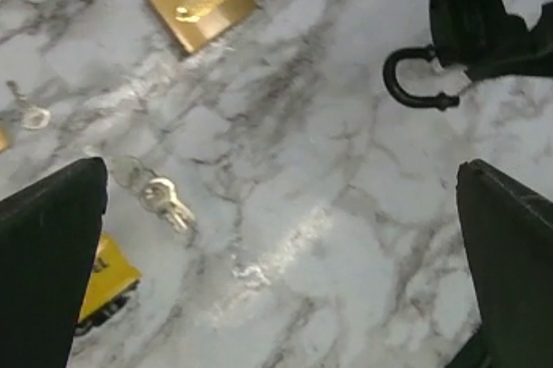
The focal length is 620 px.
* **sideways move to the key seen at (159, 195):** left: 4 inches
* **the brass padlock seen at (204, 0) camera depth:** 17 inches
* **fingers to the key seen at (159, 195) forward along the approach axis:** 5 inches
